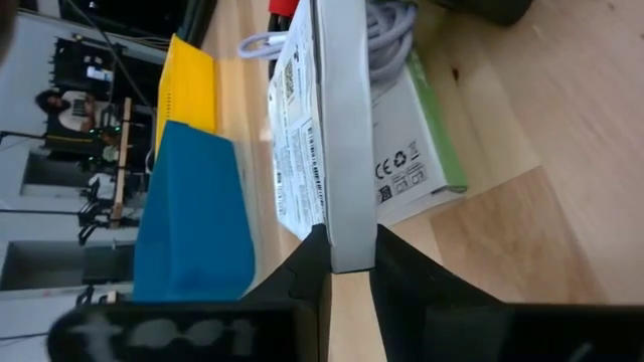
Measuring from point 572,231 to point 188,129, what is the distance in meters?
0.325

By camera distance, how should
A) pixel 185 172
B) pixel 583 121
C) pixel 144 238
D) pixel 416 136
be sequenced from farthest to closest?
pixel 144 238 → pixel 185 172 → pixel 416 136 → pixel 583 121

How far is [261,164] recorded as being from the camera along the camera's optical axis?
0.270 m

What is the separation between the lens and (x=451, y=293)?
6.3 cm

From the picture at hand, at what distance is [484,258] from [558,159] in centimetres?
3.8

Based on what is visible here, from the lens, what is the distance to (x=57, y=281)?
355.5cm

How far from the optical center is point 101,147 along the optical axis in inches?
142.16

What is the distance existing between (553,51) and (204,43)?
52.5cm

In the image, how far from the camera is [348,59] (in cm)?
8.6

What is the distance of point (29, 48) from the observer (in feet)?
12.124

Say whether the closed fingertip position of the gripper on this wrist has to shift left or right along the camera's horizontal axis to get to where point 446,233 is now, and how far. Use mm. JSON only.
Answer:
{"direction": "right", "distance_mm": 35}

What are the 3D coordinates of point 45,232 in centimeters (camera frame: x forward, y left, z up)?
(359.2, 310.8, -53.7)

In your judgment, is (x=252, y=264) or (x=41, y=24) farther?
(x=41, y=24)

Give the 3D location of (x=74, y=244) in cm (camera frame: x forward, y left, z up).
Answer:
(367.4, 284.5, -68.7)

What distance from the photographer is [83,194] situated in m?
3.536

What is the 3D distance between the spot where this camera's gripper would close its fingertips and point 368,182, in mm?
29

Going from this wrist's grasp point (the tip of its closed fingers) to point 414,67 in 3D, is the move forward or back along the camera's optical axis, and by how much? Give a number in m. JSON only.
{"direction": "forward", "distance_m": 0.020}

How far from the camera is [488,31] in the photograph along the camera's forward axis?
11.2 centimetres

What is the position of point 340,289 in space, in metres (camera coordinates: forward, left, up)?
(0.172, -0.008, -0.055)

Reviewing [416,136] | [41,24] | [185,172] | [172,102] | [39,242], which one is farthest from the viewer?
[41,24]

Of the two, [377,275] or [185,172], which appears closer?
[377,275]

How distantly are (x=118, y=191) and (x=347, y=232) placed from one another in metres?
3.689

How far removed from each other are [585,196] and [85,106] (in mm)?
4712

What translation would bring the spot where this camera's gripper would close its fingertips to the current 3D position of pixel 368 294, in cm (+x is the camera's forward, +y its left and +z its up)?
(4.4, -1.1, -3.3)

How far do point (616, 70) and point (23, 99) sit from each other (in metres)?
4.932

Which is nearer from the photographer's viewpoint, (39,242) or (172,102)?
(172,102)

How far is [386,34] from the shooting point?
0.130m
